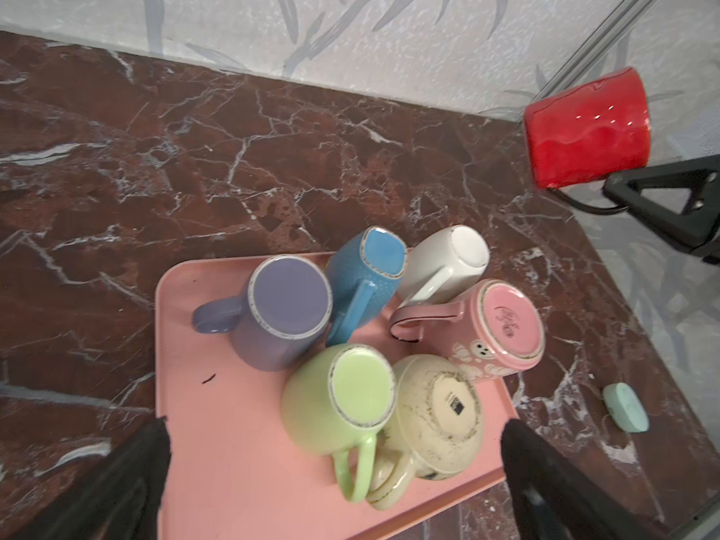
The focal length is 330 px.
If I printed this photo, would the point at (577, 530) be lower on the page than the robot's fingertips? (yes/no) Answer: Yes.
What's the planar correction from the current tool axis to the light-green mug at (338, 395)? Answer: Right by 0.002 metres and down by 0.107 metres.
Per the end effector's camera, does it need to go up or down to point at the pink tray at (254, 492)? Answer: down
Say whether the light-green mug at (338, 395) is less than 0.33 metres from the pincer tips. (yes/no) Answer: Yes.
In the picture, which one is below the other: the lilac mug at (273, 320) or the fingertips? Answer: The fingertips.
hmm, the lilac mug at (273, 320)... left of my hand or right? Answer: left
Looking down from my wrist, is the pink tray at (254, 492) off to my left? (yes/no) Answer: Yes.
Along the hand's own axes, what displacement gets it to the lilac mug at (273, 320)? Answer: Left by 0.050 metres, down by 0.077 metres and forward by 0.155 metres.
